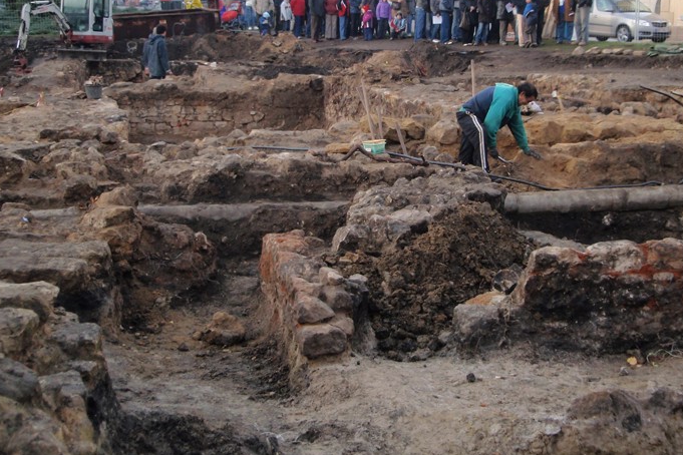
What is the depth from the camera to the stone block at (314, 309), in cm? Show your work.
Edge pixels: (293, 313), (335, 313)
True size parallel to the image plane ≈ 26.3 cm
Size in the image = 335 − 293 = 42 px
Focal length ≈ 950 px
Distance from the camera = focal length × true size / size in the image = 950 × 26.3 / 42 = 594.9 cm
